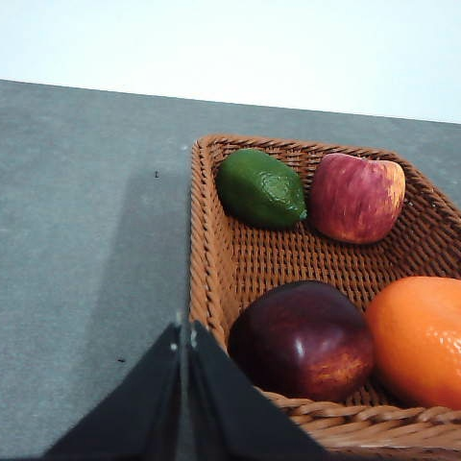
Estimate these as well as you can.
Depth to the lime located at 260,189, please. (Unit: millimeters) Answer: Around 344 millimeters
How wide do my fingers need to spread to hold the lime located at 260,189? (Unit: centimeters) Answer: Around 5.8 centimeters
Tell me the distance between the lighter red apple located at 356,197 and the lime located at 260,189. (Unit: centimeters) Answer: Around 7.1 centimeters
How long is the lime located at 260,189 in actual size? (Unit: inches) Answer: Around 3.2 inches
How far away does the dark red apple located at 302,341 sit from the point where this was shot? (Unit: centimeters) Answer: Around 19.5 centimeters
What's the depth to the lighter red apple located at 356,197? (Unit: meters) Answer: Around 0.326 meters
